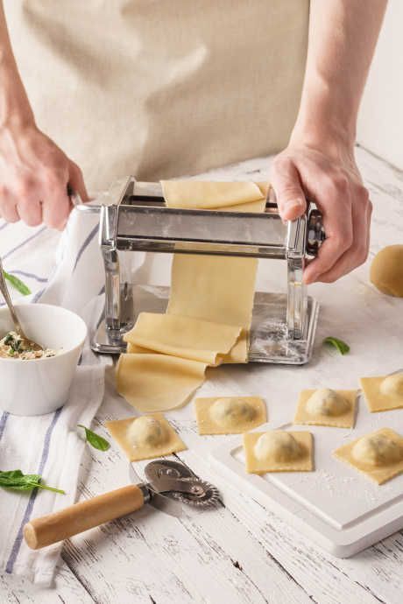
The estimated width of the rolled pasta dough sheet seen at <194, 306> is 0.07 m.
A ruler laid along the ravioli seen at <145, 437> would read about 0.06 m.
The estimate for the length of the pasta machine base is 0.19 m.
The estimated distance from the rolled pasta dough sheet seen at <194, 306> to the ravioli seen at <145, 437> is 0.19 m.
